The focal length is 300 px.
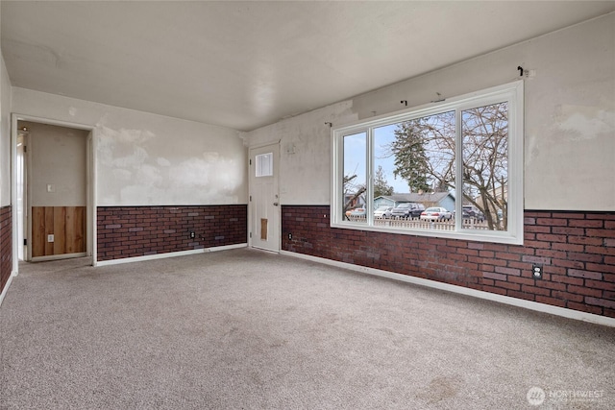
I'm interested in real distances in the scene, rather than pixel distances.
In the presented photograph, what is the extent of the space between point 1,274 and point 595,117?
5815mm

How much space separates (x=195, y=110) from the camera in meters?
5.05

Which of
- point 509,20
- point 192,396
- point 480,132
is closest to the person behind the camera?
point 192,396

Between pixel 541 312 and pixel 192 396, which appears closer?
pixel 192 396

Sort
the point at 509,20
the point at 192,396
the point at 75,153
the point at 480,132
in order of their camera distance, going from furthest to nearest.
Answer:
1. the point at 75,153
2. the point at 480,132
3. the point at 509,20
4. the point at 192,396

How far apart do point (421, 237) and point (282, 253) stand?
9.14 ft

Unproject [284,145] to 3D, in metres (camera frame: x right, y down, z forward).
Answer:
(-0.42, -1.11, 5.63)

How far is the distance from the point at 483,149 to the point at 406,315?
1.94 metres

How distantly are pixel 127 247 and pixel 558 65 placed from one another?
5.98 meters

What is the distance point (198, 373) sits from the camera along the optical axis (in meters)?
1.77

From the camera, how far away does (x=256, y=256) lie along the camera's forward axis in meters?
5.43

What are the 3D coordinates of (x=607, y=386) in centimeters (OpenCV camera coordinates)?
(167, 101, 168)

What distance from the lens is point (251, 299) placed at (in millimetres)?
3104

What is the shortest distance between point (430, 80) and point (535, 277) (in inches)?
93.7

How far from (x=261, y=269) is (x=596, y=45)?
14.1 feet

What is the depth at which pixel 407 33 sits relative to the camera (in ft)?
8.84

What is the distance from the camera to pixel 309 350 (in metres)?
2.04

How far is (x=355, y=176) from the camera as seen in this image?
4527 millimetres

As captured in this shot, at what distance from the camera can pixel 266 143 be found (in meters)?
6.02

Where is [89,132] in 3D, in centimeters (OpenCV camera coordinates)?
(-394, -130, 546)

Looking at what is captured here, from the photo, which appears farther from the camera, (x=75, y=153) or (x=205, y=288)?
(x=75, y=153)

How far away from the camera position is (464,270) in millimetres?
3258
